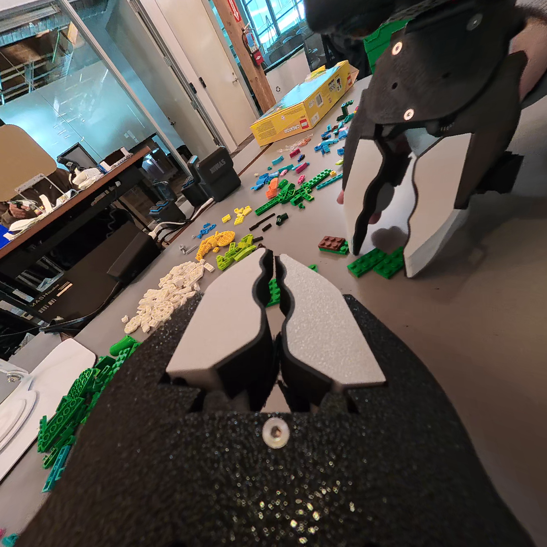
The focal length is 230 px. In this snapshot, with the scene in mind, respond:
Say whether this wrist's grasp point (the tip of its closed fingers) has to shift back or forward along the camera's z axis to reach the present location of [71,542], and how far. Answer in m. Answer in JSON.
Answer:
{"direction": "back", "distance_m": 0.107}

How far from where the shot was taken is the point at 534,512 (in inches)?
3.43

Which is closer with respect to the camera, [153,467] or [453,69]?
[153,467]

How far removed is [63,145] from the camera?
2901 millimetres

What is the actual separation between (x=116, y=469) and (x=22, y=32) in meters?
4.624

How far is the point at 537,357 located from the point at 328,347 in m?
0.124

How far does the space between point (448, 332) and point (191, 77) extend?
16.681ft

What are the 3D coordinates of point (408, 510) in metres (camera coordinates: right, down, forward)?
(0.023, 0.041, 0.040)

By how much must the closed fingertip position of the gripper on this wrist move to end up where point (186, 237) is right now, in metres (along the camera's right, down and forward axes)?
(-0.176, -0.063, 0.320)

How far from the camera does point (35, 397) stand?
30.1 centimetres

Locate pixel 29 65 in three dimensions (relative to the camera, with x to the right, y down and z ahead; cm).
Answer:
(-280.9, -238.7, 263.9)

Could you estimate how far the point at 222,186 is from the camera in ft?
1.634

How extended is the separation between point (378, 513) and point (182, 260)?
402 millimetres

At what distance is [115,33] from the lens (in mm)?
3547

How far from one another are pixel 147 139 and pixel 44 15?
1446mm

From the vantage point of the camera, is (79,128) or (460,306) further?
(79,128)

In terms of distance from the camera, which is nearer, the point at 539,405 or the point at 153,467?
the point at 153,467

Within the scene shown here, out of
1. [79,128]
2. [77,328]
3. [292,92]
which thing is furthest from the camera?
[79,128]

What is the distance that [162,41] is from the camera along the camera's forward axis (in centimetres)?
342.3

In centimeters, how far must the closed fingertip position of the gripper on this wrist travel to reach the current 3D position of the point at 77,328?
47.4

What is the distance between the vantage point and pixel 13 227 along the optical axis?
1.286m

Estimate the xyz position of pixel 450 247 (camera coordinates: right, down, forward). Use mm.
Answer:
(137, -20, 178)

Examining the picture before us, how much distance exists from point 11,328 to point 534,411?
2.244 metres

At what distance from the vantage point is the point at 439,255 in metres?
0.177

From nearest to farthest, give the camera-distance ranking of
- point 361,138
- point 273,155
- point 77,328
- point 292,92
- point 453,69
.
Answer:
point 453,69, point 361,138, point 77,328, point 273,155, point 292,92

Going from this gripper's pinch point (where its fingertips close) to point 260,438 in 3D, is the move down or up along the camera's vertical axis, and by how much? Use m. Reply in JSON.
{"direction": "down", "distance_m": 0.045}

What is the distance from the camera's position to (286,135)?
0.613 metres
